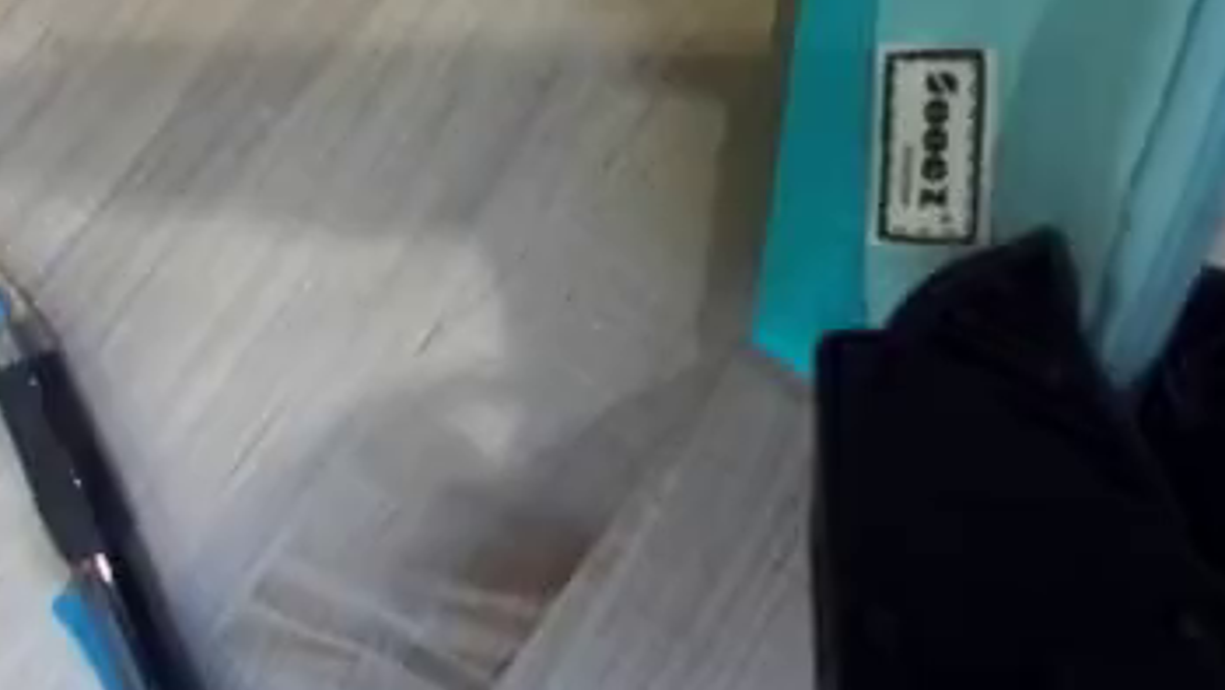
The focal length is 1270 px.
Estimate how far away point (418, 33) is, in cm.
23.4
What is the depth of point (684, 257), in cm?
24.6
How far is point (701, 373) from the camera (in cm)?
24.6
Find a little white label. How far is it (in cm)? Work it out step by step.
Pixel: (932, 145)
Edge pixels: (929, 243), (937, 50)
Size in the image = √((937 - 929)² + (243 - 50)²) = 193 px
Actual size ≈ 3.1 cm
Depth = focal length · actual size / size in the image = 1270 · 3.1 / 193 = 20.4 cm
